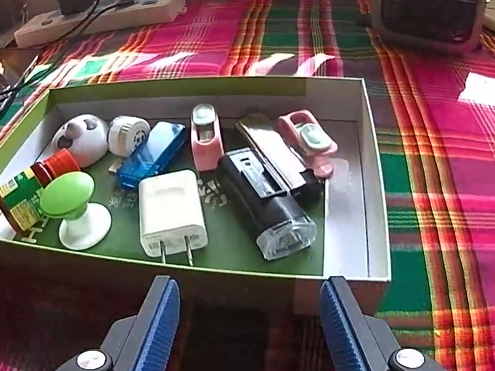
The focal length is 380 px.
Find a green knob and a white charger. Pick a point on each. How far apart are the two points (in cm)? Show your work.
Green knob: pixel (70, 203), depth ≈ 18.3 cm
White charger: pixel (172, 212), depth ≈ 18.6 cm
Difference across the image ≈ 5.5 cm
Depth difference = 18.6 - 18.3 = 0.3 cm
Straight-line distance = √(difference across the image² + depth difference²) = √(5.5² + 0.3²) = 5.5 cm
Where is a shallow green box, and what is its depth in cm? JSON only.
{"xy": [347, 172], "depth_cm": 22.3}
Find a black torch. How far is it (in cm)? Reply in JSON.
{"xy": [267, 203], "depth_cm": 18.4}
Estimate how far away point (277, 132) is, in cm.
23.9
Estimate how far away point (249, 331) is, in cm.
16.3
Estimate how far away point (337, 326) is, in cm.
9.6
